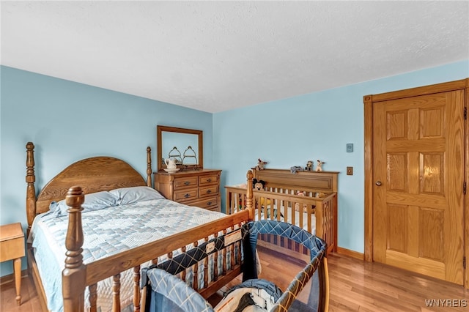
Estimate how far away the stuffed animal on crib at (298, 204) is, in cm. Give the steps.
Opposite edges: (303, 191), (303, 212)
Actual size ≈ 31.2 cm
Size in pixels = 212 - 191 = 21 px
Focal length ≈ 200 px
Depth = focal length · actual size / size in pixels = 200 · 31.2 / 21 = 297.1 cm
